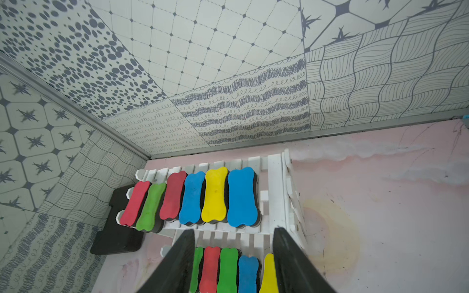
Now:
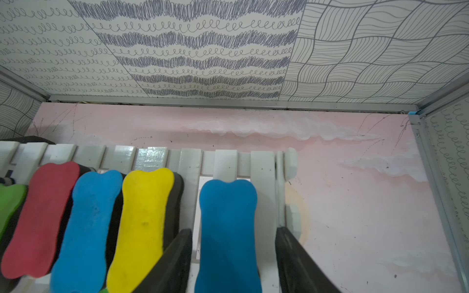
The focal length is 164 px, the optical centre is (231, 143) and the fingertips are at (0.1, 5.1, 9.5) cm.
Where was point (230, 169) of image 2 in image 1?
[256, 166]
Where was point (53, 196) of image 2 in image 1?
[177, 185]
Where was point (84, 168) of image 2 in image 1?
[187, 174]
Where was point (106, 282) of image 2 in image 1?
[201, 216]
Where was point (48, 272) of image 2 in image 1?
[177, 216]
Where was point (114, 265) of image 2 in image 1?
[204, 208]
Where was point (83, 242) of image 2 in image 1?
[190, 201]
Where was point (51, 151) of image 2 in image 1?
[171, 171]
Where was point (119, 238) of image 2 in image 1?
[205, 197]
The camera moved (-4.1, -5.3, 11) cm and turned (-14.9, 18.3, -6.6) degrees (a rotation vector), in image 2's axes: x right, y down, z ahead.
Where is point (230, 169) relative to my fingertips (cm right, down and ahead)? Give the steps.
Match in image 1: (256, 166)
Lens distortion: small
Corrected for the turn = (256, 166) rotated by (14.9, -18.3, 6.6) degrees = (203, 122)
Shift in y = 122 - 169 = -47 px
Pixels from centre = 122 - 143 = -21 px
Depth = (focal length * move down - pixels from centre * move ahead) / shift = (164 * (-5.3) - (-21) * 11) / (-47) = (-869.2 - (-231)) / (-47) = -638.2 / (-47) = 13.6 cm
Right of the camera ~ -0.1 cm
Down from the camera ~ 2.0 cm
From the fingertips = (right, down, depth) - fingertips = (-0.1, 2.0, 13.6) - (0.1, 5.1, 9.5) = (-0.2, -3.1, 4.1) cm
Between the fingers? no
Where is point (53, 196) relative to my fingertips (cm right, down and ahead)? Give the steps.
Match in image 1: (177, 185)
Lens distortion: small
Corrected for the turn = (177, 185) rotated by (14.9, -18.3, 6.6) degrees = (109, 134)
Shift in y = 134 - 196 = -62 px
Pixels from centre = 134 - 143 = -9 px
Depth = (focal length * move down - pixels from centre * move ahead) / shift = (164 * (-5.3) - (-9) * 11) / (-62) = (-869.2 - (-99)) / (-62) = -770.2 / (-62) = 12.4 cm
Right of the camera ~ -13.5 cm
Down from the camera ~ 3.8 cm
From the fingertips = (right, down, depth) - fingertips = (-13.5, 3.8, 12.4) - (0.1, 5.1, 9.5) = (-13.6, -1.3, 2.9) cm
Between the fingers? no
